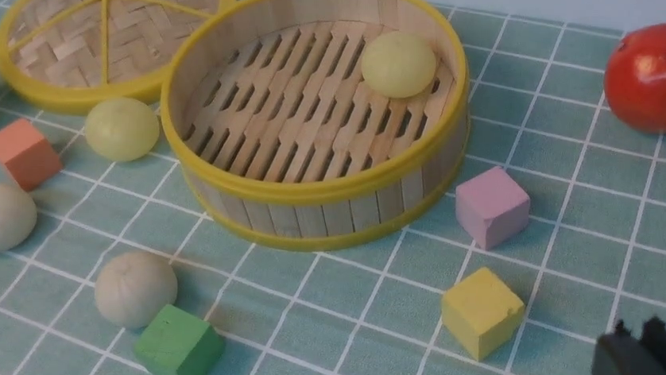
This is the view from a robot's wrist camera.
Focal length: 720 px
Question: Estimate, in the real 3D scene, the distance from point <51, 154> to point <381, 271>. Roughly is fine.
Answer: 28 cm

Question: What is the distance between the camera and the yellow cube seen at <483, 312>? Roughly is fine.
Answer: 41 cm

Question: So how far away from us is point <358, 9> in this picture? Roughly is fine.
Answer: 59 cm

